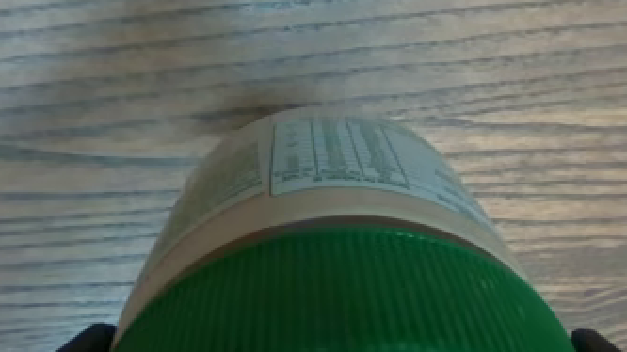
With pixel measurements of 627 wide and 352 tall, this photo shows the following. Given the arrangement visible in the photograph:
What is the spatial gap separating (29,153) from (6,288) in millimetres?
43

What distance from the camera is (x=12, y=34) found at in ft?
0.560

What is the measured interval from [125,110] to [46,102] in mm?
21

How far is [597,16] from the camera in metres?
0.203

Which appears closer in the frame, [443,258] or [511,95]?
[443,258]

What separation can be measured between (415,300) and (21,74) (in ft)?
0.488

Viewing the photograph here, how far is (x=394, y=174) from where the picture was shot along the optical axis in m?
0.094

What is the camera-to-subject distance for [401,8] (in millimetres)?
189

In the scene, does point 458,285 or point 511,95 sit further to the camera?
point 511,95

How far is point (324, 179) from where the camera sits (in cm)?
8.8

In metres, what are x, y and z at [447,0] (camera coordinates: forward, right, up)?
(0.191, 0.043, 0.056)

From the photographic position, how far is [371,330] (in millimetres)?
61

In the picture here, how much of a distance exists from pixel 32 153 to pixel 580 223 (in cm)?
18.9

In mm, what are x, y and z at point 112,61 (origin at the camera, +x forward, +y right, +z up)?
(178, -58, 33)

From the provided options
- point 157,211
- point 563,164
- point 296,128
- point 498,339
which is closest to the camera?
point 498,339

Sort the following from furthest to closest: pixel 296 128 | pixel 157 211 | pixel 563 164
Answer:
pixel 563 164
pixel 157 211
pixel 296 128

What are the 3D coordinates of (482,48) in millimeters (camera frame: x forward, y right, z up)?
(198, 56, 43)

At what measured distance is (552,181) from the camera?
21.9 centimetres

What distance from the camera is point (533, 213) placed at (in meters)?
0.221

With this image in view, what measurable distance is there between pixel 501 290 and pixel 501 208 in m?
0.152

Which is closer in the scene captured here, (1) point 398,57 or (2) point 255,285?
(2) point 255,285

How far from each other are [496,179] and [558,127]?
0.029m

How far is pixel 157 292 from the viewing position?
78 millimetres
